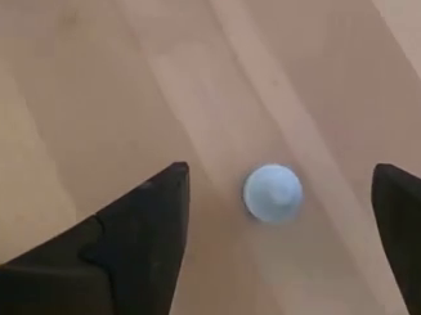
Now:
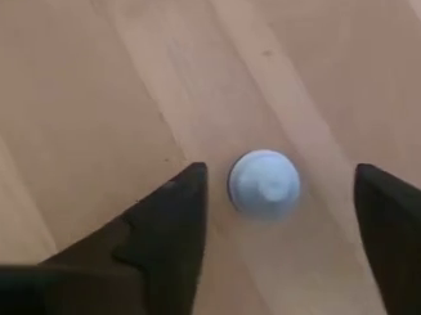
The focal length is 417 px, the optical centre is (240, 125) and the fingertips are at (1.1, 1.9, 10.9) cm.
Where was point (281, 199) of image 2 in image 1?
[287, 205]
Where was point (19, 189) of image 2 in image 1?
[63, 195]
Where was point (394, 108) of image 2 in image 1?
[384, 130]
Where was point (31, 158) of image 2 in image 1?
[73, 169]
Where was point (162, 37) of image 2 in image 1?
[186, 69]
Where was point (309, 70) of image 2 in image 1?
[311, 96]
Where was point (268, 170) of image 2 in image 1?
[275, 180]
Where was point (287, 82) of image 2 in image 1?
[292, 107]
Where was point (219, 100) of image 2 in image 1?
[234, 121]
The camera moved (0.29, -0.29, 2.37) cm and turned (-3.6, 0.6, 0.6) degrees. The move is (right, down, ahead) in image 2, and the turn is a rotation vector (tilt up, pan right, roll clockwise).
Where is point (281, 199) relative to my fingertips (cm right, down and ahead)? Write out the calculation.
In image 1: (287, 205)
Lens distortion: small
With the camera's turn undone = (287, 205) rotated by (3.6, -0.6, -0.6) degrees = (283, 178)
Parallax in y = 178 - 199 = -21 px
Pixels from centre = 178 - 125 = 53 px
Depth = (focal length · move down - pixels from centre · move ahead) / parallax = (417 · (-0.29) - 53 · 2.37) / (-21) = (-120.93 - 125.61) / (-21) = -246.54 / (-21) = 11.7 cm
Right of the camera = (x - centre x) · depth / focal length = (281 - 240) · 11.7 / 417 = 1.2 cm
Down from the camera = (y - centre y) · depth / focal length = (199 - 125) · 11.7 / 417 = 2.1 cm
From the fingertips = (right, down, depth) - fingertips = (1.2, 2.1, 11.7) - (1.1, 1.9, 10.9) = (0.1, 0.2, 0.8) cm
Between the fingers? maybe
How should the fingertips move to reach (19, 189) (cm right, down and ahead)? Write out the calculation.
In image 1: (63, 195)
Lens distortion: small
With the camera's turn undone = (63, 195) rotated by (3.6, -0.6, -0.6) degrees = (60, 170)
Parallax in x = 60 - 19 = 41 px
Pixels from centre = 60 - 240 = -180 px
Depth = (focal length · move right - pixels from centre · move ahead) / parallax = (417 · 0.29 - (-180) · 2.37) / 41 = (120.93 - (-426.6)) / 41 = 547.53 / 41 = 13.4 cm
Right of the camera = (x - centre x) · depth / focal length = (19 - 240) · 13.4 / 417 = -7.1 cm
Down from the camera = (y - centre y) · depth / focal length = (189 - 125) · 13.4 / 417 = 2.1 cm
From the fingertips = (right, down, depth) - fingertips = (-7.1, 2.1, 13.4) - (1.1, 1.9, 10.9) = (-8.2, 0.2, 2.5) cm
Between the fingers? no
